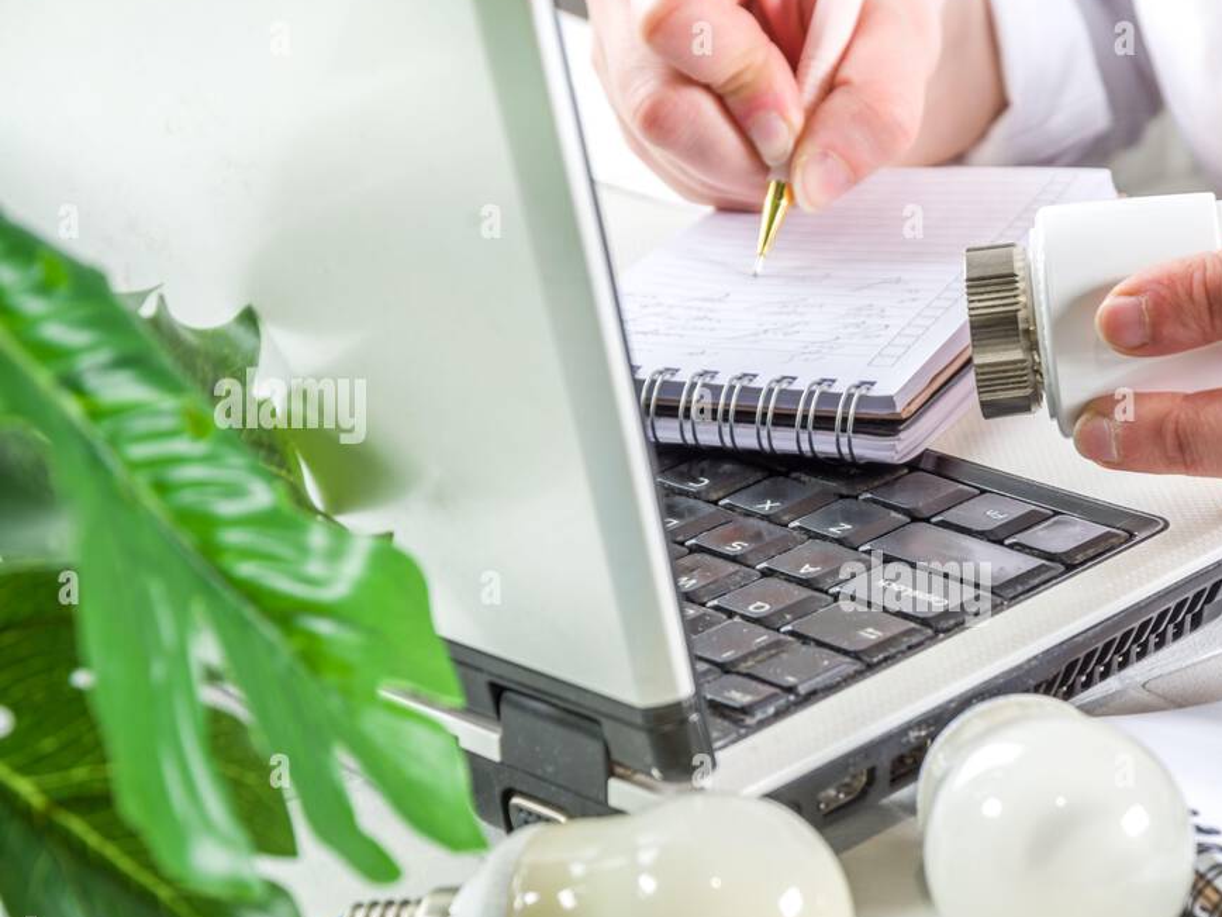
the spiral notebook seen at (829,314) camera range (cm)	68.3
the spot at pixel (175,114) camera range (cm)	50.3
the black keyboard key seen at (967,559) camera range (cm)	58.1
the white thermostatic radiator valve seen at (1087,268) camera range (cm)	54.3
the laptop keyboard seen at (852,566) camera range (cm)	58.1
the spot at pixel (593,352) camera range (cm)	45.6
